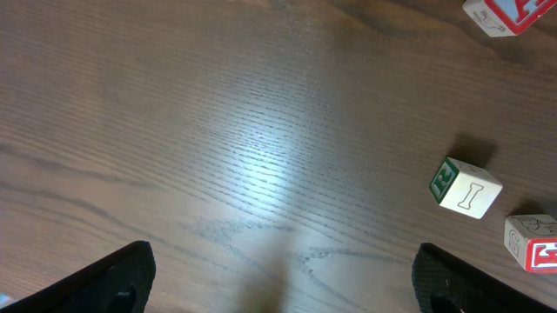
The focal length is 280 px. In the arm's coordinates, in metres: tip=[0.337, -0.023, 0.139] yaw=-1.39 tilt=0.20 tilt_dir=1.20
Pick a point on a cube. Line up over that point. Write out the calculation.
Cube: at (465, 188)
Spot straight below the gripper: (310, 136)
Error right in the picture ≈ 0.110 m
Error up in the picture ≈ -0.021 m
Picture right, in the arm's axes = (cos(yaw), sin(yaw)) = (cos(-1.39), sin(-1.39)) = (0.180, -0.984)
Picture up, in the arm's axes = (-sin(yaw), cos(yaw)) = (0.984, 0.180)
Move = error right × picture right + error up × picture up = 0.110 × (0.180, -0.984) + (-0.021) × (0.984, 0.180) = (-0.001, -0.112) m
Target = tip + move = (0.337, -0.023) + (-0.001, -0.112) = (0.336, -0.135) m
Length of the move = √((-0.001)² + (-0.112)²) = 0.112 m
Lined up before the move (within 0.02 m)? 0.112 ≥ 0.02, so no
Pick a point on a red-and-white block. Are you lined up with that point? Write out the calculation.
Red-and-white block: at (503, 16)
Spot straight below the gripper: (310, 136)
Error right in the picture ≈ 0.106 m
Error up in the picture ≈ 0.086 m
Picture right, in the arm's axes = (cos(yaw), sin(yaw)) = (cos(-1.39), sin(-1.39)) = (0.180, -0.984)
Picture up, in the arm's axes = (-sin(yaw), cos(yaw)) = (0.984, 0.180)
Move = error right × picture right + error up × picture up = 0.106 × (0.180, -0.984) + 0.086 × (0.984, 0.180) = (0.104, -0.089) m
Target = tip + move = (0.337, -0.023) + (0.104, -0.089) = (0.441, -0.112) m
Length of the move = √(0.104² + (-0.089)²) = 0.137 m
Lined up (within 0.02 m)? 0.137 ≥ 0.02, so no
